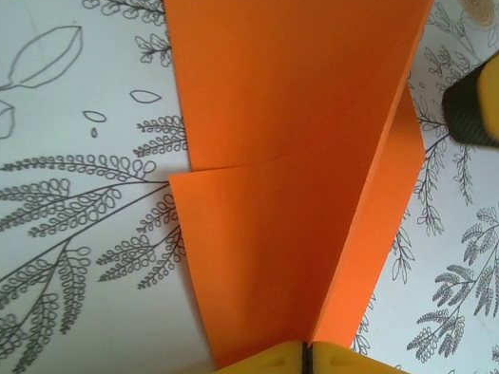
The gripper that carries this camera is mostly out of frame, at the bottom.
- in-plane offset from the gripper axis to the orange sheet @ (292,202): Left by 0.4 centimetres; up by 3.3 centimetres
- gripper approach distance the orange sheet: 2.3 centimetres
